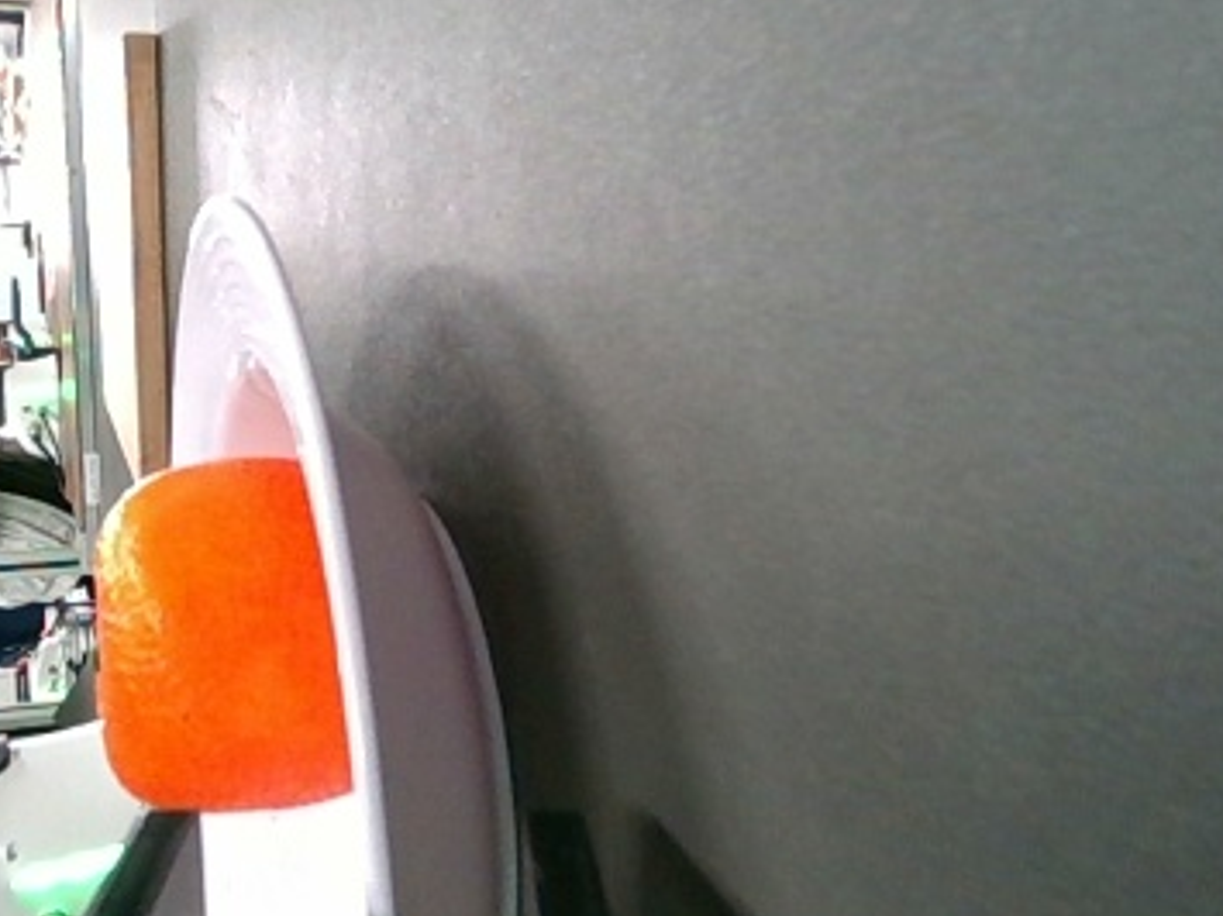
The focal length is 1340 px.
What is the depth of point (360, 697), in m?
0.152
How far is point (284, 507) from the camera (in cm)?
22.8
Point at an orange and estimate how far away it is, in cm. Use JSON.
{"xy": [218, 652], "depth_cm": 21.8}
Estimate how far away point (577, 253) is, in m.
0.173
